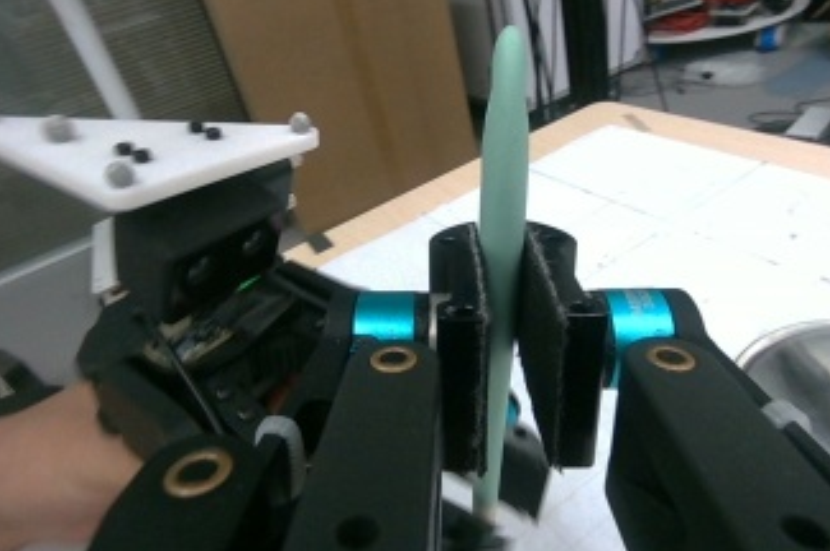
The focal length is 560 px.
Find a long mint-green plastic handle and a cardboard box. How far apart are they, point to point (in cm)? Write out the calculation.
Long mint-green plastic handle: pixel (504, 151), depth ≈ 9.2 cm
Cardboard box: pixel (328, 11), depth ≈ 173.0 cm
Difference across the image ≈ 81.1 cm
Depth difference = 173.0 − 9.2 = 163.8 cm
Total distance = √(difference across the image² + depth difference²) = √(81.1² + 163.8²) = 182.8 cm
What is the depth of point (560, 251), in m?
0.095
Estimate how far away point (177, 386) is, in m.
0.156
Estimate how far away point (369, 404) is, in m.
0.061
